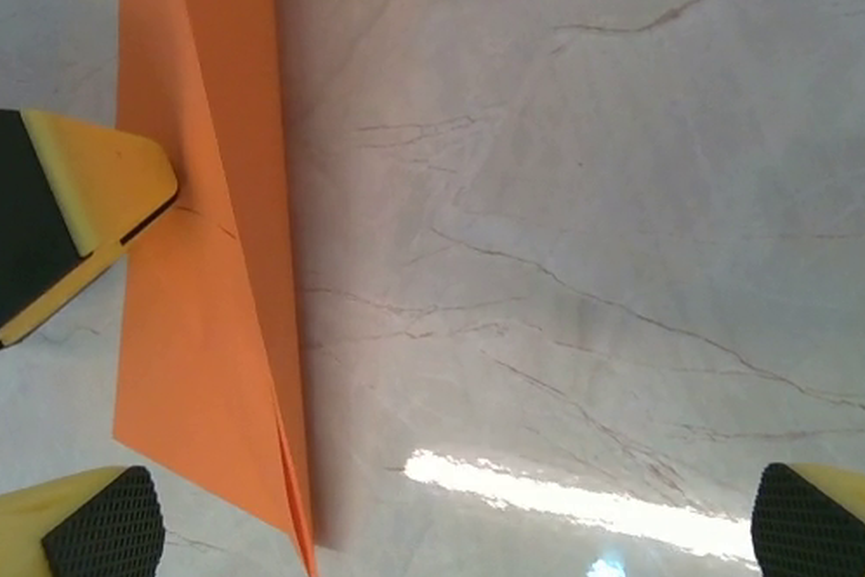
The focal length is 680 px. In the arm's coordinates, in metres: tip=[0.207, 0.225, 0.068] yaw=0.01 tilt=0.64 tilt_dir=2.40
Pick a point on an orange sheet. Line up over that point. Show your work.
Orange sheet: pixel (207, 374)
Going straight down, the gripper lands at: (588, 396)
Error right in the picture ≈ -0.114 m
Error up in the picture ≈ -0.007 m (measured parallel to the ground, though from here the point appears above the landing spot)
Picture right, in the arm's axes = (cos(yaw), sin(yaw)) = (cos(0.01), sin(0.01)) = (1.000, 0.010)
Picture up, in the arm's axes = (-sin(yaw), cos(yaw)) = (-0.010, 1.000)
Move = error right × picture right + error up × picture up = -0.114 × (1.000, 0.010) + (-0.007) × (-0.010, 1.000) = (-0.114, -0.008) m
Target = tip + move = (0.207, 0.225) + (-0.114, -0.008) = (0.093, 0.217) m
Length of the move = √((-0.114)² + (-0.008)²) = 0.114 m
Lined up to begin with (within 0.02 m)? 0.114 ≥ 0.02, so no
